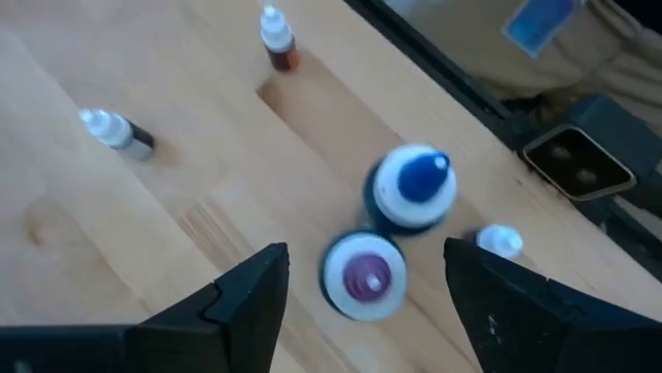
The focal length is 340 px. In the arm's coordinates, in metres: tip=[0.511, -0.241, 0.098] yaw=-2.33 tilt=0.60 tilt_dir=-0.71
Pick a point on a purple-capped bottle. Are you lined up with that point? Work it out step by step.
Purple-capped bottle: pixel (363, 275)
Spot straight below the gripper: (364, 249)
Offset right in the image ≈ -0.002 m
Offset up in the image ≈ -0.008 m
Image right, in the arm's axes = (cos(yaw), sin(yaw)) = (cos(-2.33), sin(-2.33)) = (-0.688, -0.725)
Image up, in the arm's axes = (-sin(yaw), cos(yaw)) = (0.725, -0.688)
Move = offset right × image right + offset up × image up = -0.002 × (-0.688, -0.725) + (-0.008) × (0.725, -0.688) = (-0.004, 0.007) m
Goal = tip + move = (0.511, -0.241) + (-0.004, 0.007) = (0.507, -0.234) m
Length of the move = √((-0.004)² + 0.007²) = 0.008 m
Lined up (within 0.02 m)? 0.008 < 0.02, so yes
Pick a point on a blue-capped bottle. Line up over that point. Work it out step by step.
Blue-capped bottle: pixel (413, 187)
Spot straight below the gripper: (364, 249)
Offset right in the image ≈ 0.012 m
Offset up in the image ≈ 0.015 m
Image right, in the arm's axes = (cos(yaw), sin(yaw)) = (cos(-2.33), sin(-2.33)) = (-0.688, -0.725)
Image up, in the arm's axes = (-sin(yaw), cos(yaw)) = (0.725, -0.688)
Move = offset right × image right + offset up × image up = 0.012 × (-0.688, -0.725) + 0.015 × (0.725, -0.688) = (0.003, -0.019) m
Goal = tip + move = (0.511, -0.241) + (0.003, -0.019) = (0.514, -0.260) m
Length of the move = √(0.003² + (-0.019)²) = 0.019 m
Lined up to begin with (within 0.02 m)? 0.019 < 0.02, so yes
